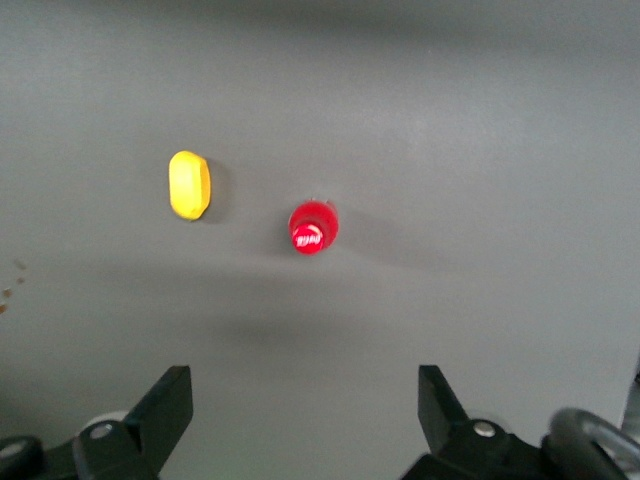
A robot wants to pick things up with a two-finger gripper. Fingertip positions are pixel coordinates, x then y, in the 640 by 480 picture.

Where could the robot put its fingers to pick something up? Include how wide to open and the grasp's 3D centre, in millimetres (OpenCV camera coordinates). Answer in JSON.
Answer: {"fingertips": [[192, 221], [194, 149]], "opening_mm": 90, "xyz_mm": [-164, -68, 480]}

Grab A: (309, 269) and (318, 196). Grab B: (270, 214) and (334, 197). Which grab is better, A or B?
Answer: A

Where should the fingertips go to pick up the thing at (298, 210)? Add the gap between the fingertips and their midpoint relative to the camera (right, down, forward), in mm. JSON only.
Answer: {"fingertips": [[287, 217], [340, 235]], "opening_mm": 51, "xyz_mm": [-10, -13, 349]}

